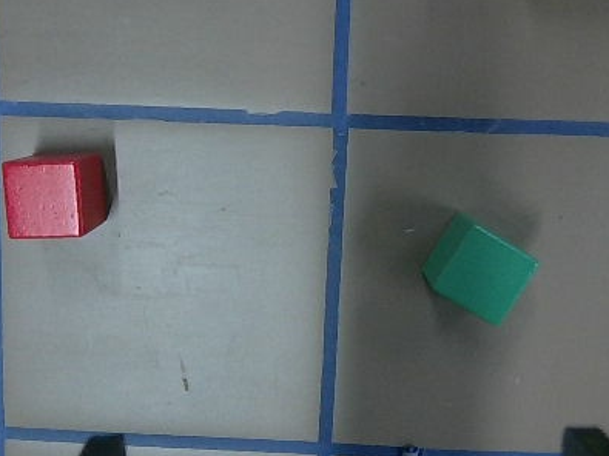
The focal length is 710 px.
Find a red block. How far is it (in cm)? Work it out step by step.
Location: (54, 191)
Edge pixels: (5, 199), (107, 193)
Span in the image = sqrt((107 - 5)^2 + (199 - 193)^2) = 102 px
True span: about 6.5 cm
Distance from the camera = focal length * true span / span in the image = 710 * 6.5 / 102 = 45.2 cm
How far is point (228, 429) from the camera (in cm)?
51.9
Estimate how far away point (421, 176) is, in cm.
48.7
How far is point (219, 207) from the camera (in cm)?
49.4
